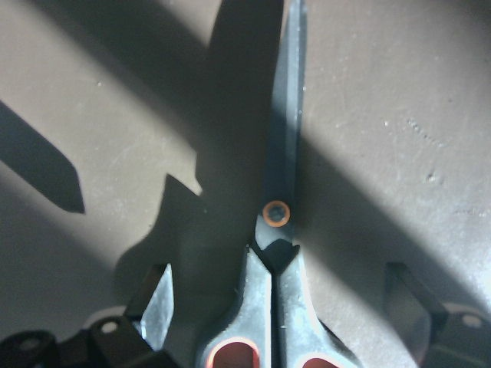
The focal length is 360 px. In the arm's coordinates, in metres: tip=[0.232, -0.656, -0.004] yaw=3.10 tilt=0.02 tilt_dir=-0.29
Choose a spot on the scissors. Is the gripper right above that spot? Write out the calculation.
Scissors: at (271, 329)
Going straight down, the gripper lands at: (277, 269)
Error right in the image ≈ -0.003 m
Error up in the image ≈ -0.019 m
Image right, in the arm's axes = (cos(yaw), sin(yaw)) = (cos(3.10), sin(3.10)) = (-0.999, 0.042)
Image up, in the arm's axes = (-sin(yaw), cos(yaw)) = (-0.042, -0.999)
Move = error right × image right + error up × image up = -0.003 × (-0.999, 0.042) + (-0.019) × (-0.042, -0.999) = (0.004, 0.019) m
Goal = tip + move = (0.232, -0.656) + (0.004, 0.019) = (0.236, -0.637) m
Length of the move = √(0.004² + 0.019²) = 0.019 m
Lined up (within 0.02 m)? 0.019 < 0.02, so yes
